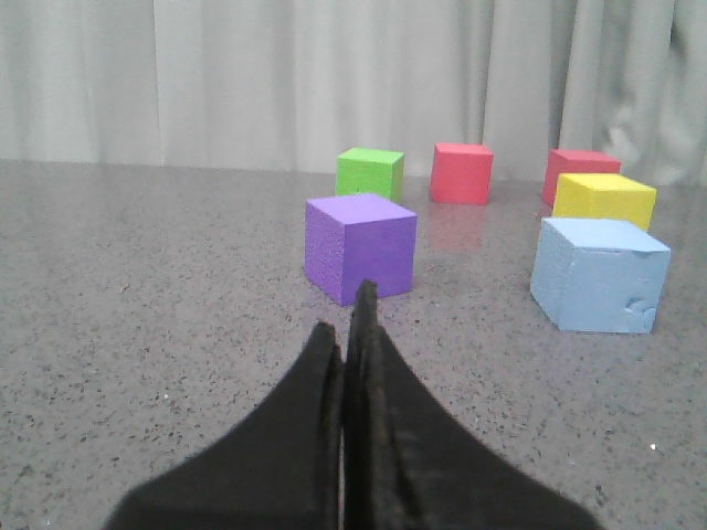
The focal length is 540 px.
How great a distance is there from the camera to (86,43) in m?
0.698

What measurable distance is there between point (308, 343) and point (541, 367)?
24.2 cm

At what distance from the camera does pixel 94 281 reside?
391mm

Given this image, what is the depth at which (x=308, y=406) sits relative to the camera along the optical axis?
7.9 centimetres

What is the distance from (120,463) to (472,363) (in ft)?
0.612

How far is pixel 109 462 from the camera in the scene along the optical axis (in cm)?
22.8

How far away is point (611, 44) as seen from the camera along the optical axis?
738 mm

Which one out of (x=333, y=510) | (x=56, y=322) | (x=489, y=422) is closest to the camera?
(x=333, y=510)

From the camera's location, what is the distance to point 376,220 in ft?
1.196

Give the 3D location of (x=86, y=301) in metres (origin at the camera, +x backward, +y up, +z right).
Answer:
(-0.361, -0.041, -0.177)

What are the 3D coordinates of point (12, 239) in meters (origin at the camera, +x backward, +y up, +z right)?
(-0.462, 0.001, -0.289)

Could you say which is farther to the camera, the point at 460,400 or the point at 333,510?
the point at 460,400

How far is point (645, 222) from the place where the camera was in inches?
19.68

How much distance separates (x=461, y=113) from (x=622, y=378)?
50.7 centimetres

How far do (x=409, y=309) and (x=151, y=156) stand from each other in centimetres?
51.2

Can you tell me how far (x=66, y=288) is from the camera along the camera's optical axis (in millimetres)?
377

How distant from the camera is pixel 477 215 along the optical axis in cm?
59.7

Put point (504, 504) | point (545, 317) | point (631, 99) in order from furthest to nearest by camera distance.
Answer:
point (631, 99) > point (545, 317) > point (504, 504)

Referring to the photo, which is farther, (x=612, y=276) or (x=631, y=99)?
(x=631, y=99)

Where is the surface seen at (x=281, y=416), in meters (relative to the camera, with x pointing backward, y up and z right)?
(-0.076, -0.024, -0.010)

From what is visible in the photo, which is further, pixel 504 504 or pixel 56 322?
pixel 56 322

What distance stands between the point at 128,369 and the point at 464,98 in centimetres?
58.7

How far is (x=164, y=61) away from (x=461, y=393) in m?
0.606
